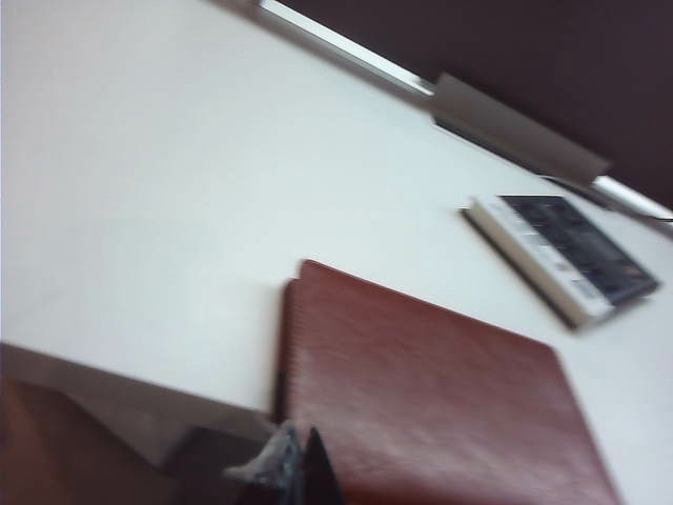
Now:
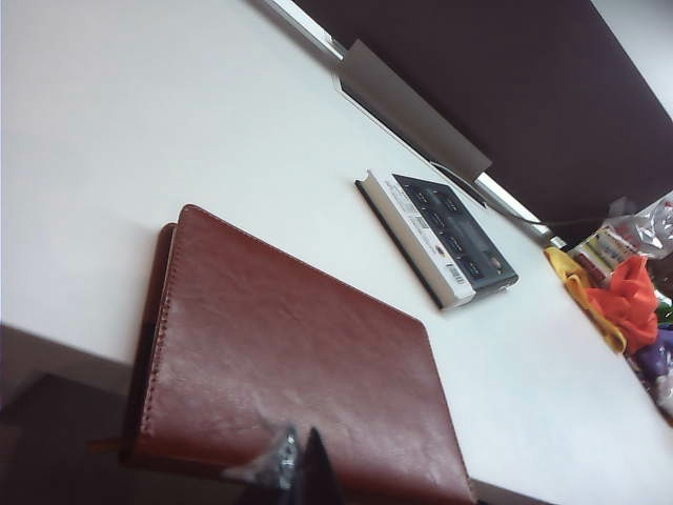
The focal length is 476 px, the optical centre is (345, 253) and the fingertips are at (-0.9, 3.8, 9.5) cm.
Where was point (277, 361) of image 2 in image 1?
[403, 400]
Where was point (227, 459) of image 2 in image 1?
[366, 500]
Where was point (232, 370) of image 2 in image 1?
[361, 412]
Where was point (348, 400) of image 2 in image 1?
[480, 435]
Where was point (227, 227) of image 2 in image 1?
[341, 275]
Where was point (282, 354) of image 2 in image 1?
[406, 392]
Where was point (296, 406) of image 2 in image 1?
[427, 445]
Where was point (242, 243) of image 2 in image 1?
[356, 288]
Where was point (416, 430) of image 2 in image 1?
[560, 463]
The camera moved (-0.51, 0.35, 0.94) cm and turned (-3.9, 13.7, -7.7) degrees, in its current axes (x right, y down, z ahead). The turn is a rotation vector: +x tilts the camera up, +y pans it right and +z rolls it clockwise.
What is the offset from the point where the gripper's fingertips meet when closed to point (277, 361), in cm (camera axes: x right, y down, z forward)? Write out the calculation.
Same point in image 1: (403, 400)
Lens distortion: small
With the camera's turn undone = (403, 400) rotated by (3.9, -13.7, 7.7) degrees = (271, 364)
Disparity in x = 271 - 277 = -6 px, too small to triangulate
Estimated depth ~ 25.6 cm
Right of the camera = (x - centre x) * depth / focal length = (277 - 345) * 25.6 / 476 = -3.7 cm
Down from the camera = (y - centre y) * depth / focal length = (361 - 253) * 25.6 / 476 = 5.8 cm
Offset = (right, down, depth) - fingertips = (-3.7, 5.8, 25.6) - (-0.9, 3.8, 9.5) = (-2.8, 2.0, 16.1) cm
Between the fingers? no
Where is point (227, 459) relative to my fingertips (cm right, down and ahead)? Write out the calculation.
Same point in image 1: (366, 500)
Lens distortion: small
With the camera's turn undone = (366, 500) rotated by (3.9, -13.7, 7.7) degrees = (221, 459)
Disparity in x = 221 - 227 = -6 px, too small to triangulate
Estimated depth ~ 20.5 cm
Right of the camera = (x - centre x) * depth / focal length = (227 - 345) * 20.5 / 476 = -5.1 cm
Down from the camera = (y - centre y) * depth / focal length = (459 - 253) * 20.5 / 476 = 8.9 cm
Offset = (right, down, depth) - fingertips = (-5.1, 8.9, 20.5) - (-0.9, 3.8, 9.5) = (-4.2, 5.1, 11.0) cm
Between the fingers? no
